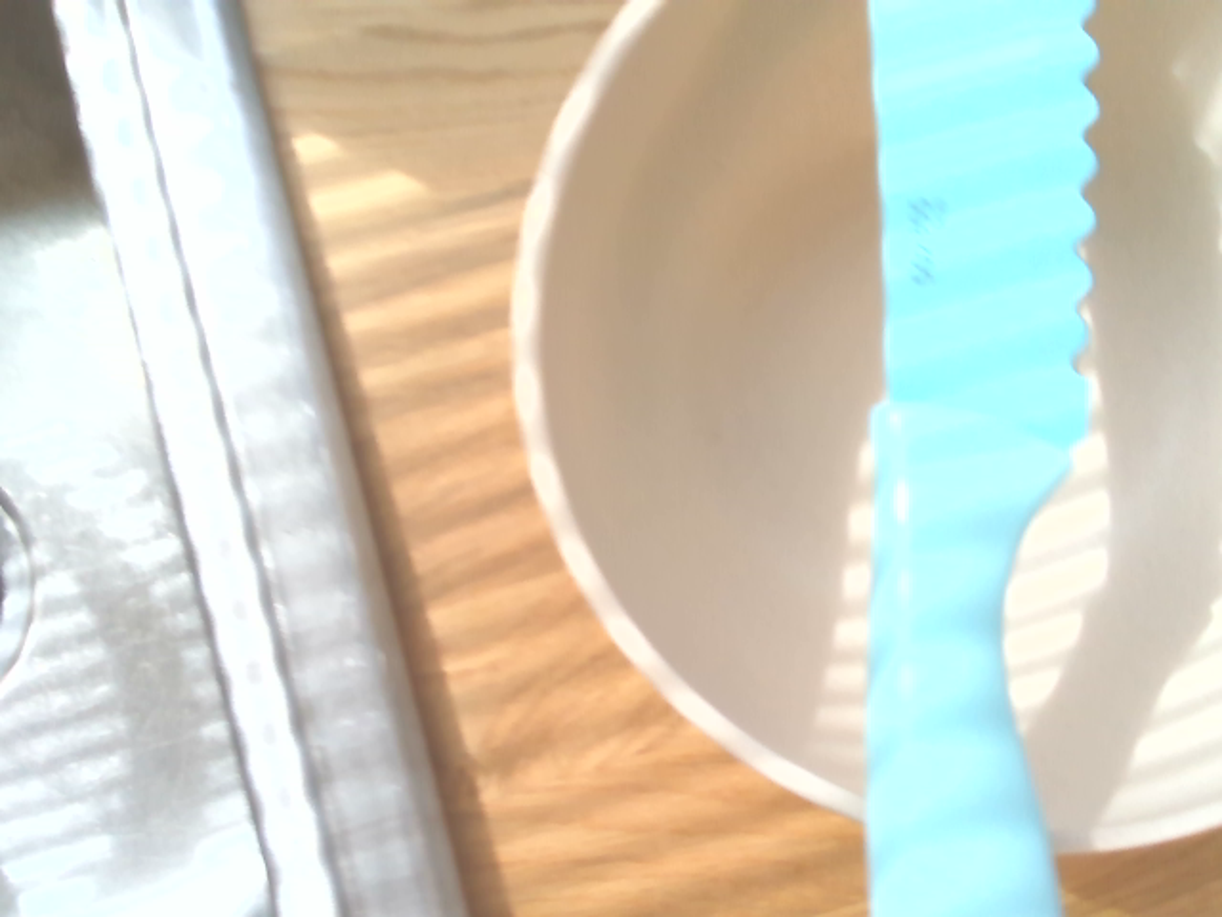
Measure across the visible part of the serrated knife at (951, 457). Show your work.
True span ≈ 3.1 cm
Opposite edges: (873, 457), (1069, 458)
Span in the image = √((1069 - 873)² + (458 - 457)²) = 196 px
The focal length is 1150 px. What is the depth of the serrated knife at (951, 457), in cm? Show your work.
Distance from the camera = focal length × true span / span in the image = 1150 × 3.1 / 196 = 18.2 cm
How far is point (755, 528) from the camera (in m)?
0.27
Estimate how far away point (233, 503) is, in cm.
27.6
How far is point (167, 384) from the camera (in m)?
0.28
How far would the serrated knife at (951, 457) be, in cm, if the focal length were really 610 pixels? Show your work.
Distance from the camera = focal length × true span / span in the image = 610 × 3.1 / 196 = 9.6 cm
